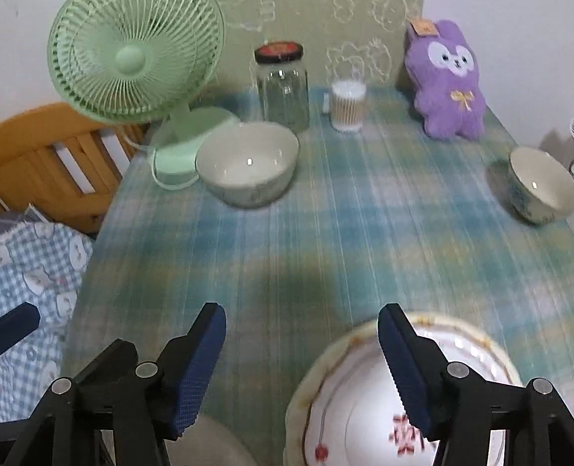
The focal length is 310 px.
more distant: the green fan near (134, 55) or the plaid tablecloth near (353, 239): plaid tablecloth
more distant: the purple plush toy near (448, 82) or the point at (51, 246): point at (51, 246)
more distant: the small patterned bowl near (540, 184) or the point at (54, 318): point at (54, 318)
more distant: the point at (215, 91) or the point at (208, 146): point at (215, 91)
